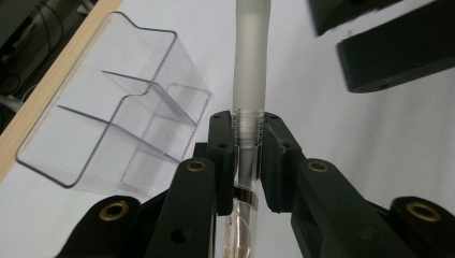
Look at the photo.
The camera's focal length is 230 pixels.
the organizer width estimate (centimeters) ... 11
